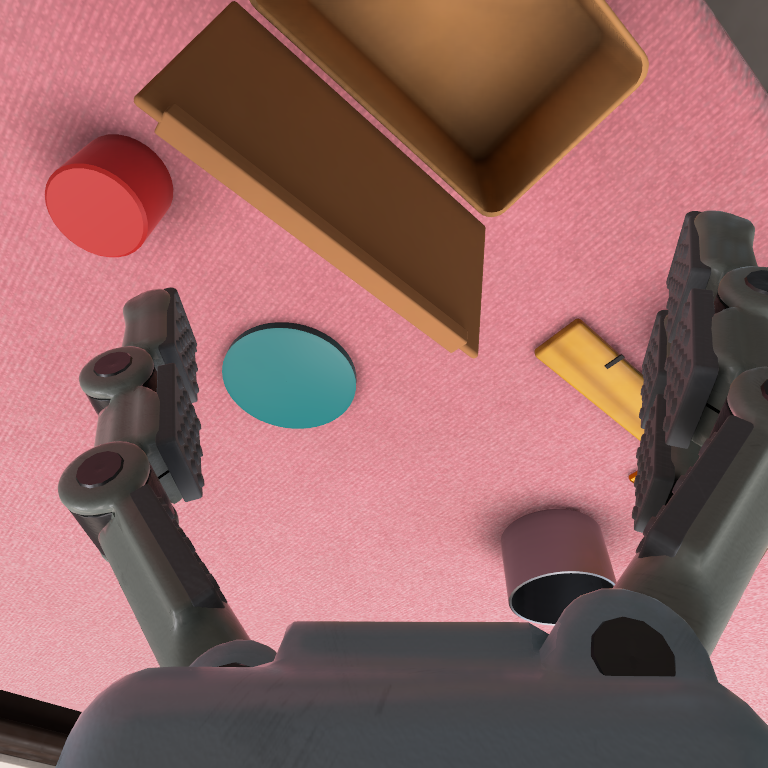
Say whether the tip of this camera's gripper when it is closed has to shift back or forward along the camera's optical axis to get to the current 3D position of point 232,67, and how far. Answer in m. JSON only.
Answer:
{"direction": "forward", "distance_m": 0.078}

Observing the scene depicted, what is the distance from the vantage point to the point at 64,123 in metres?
0.36

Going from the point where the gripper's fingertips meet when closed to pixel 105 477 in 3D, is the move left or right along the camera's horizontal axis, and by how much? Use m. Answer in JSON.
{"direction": "left", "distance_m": 0.055}

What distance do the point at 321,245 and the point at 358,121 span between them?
9.1cm

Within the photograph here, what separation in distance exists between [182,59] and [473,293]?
15.1cm

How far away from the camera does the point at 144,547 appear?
86 mm

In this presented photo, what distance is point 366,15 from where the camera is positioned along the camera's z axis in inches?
12.27

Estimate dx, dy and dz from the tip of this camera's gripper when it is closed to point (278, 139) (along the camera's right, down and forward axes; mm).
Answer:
(-49, -76, 77)

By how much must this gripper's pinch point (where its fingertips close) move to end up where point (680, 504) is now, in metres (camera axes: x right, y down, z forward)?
(0.028, 0.034, -0.075)

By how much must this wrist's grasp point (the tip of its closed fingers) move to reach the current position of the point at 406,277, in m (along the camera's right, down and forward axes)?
(0.001, -0.025, 0.093)

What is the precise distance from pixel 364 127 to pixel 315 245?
0.09 meters

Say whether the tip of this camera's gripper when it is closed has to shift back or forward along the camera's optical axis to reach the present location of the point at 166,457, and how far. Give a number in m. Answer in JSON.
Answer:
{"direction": "back", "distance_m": 0.039}

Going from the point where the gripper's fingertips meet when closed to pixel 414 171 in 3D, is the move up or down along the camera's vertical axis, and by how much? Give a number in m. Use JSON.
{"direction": "up", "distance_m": 0.086}

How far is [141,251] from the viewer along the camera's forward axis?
417 mm

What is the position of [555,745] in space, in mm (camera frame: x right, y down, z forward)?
(14, 30, 48)

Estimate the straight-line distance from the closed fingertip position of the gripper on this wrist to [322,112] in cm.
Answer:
15.1

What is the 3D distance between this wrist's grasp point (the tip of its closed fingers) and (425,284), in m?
0.10

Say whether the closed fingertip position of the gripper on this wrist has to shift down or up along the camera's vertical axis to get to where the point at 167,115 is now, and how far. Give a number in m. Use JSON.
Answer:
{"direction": "up", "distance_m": 0.068}

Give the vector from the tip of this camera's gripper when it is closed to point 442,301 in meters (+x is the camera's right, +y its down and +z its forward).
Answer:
(0.017, -0.016, 0.103)

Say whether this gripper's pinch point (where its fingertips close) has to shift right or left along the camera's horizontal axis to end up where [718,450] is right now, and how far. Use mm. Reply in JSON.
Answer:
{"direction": "right", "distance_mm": 36}
